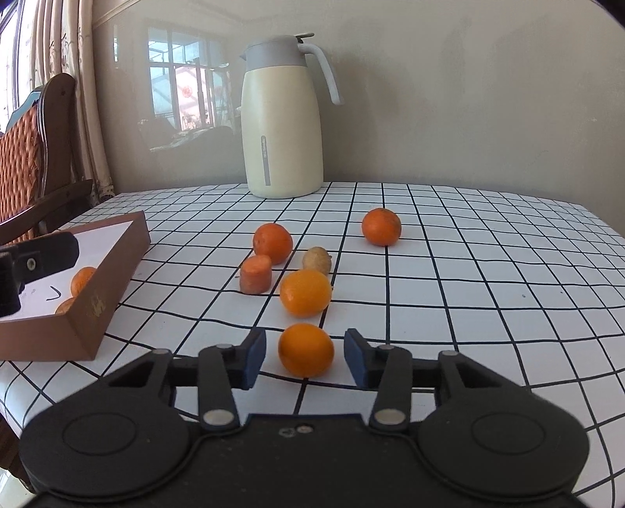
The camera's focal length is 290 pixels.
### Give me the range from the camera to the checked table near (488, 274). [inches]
About 9.3 inches from the camera.

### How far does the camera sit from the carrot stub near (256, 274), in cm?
It's 22.9 centimetres away.

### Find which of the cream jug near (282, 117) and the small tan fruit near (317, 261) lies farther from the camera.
My answer is the cream jug.

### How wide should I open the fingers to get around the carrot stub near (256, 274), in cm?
My estimate is 2.6 centimetres.

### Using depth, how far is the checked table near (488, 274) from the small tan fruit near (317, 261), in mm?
163 millimetres

